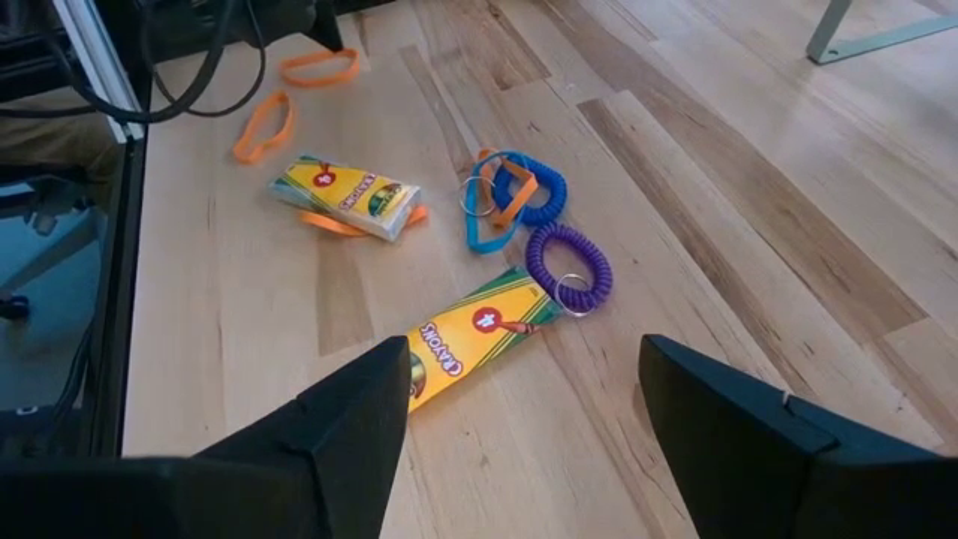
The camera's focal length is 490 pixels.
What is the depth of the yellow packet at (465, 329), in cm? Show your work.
Actual size ≈ 3.5 cm
Edge pixels: (451, 306), (486, 362)
Size in pixels = sqrt((486 - 451)^2 + (362 - 306)^2) = 66 px
Depth = focal length * actual size / size in pixels = 490 * 3.5 / 66 = 26.0 cm
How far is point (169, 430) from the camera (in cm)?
24.2
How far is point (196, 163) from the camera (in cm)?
35.7
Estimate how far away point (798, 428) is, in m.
0.064
